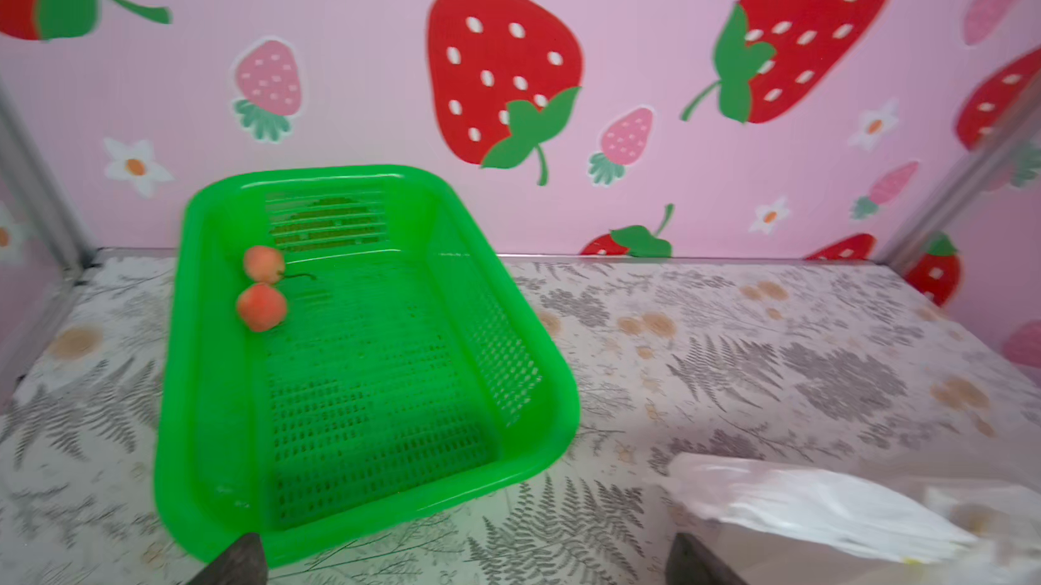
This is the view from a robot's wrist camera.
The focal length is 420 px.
**Stitching this image onto the left end of a panorama, would the green basket at pixel (341, 423) sit nearer the stitch line than the far edge?**
no

**Starting from the middle of the photo, should the arm slide left or right to avoid the green basket at pixel (341, 423)?**
right

